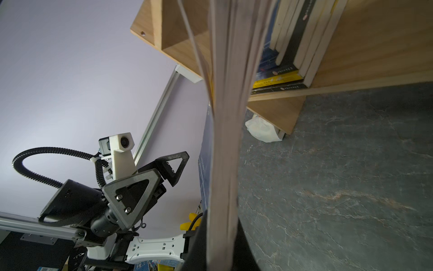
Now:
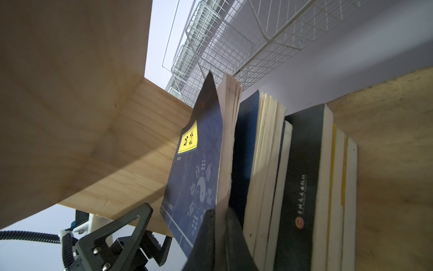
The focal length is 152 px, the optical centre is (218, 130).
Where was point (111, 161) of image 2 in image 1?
[185, 31]
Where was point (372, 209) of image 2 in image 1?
[341, 20]
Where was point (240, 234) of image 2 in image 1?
on the gripper
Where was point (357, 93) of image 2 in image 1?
out of view
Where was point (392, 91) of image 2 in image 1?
out of view
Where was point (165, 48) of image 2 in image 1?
out of view
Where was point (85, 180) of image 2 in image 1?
[173, 40]
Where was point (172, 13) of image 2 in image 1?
out of view
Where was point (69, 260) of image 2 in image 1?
moved
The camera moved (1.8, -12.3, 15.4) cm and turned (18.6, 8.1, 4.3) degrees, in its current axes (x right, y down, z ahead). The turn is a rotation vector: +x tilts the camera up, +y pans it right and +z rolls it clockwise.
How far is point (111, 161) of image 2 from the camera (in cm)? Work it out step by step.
In image 1: (185, 31)
Lens distortion: small, but non-square pixels can throw off triangulation
Estimated depth ≈ 21.6 cm
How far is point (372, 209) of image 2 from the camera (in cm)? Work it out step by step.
In image 1: (341, 20)
Lens distortion: small, but non-square pixels can throw off triangulation
Estimated depth ≈ 10.2 cm
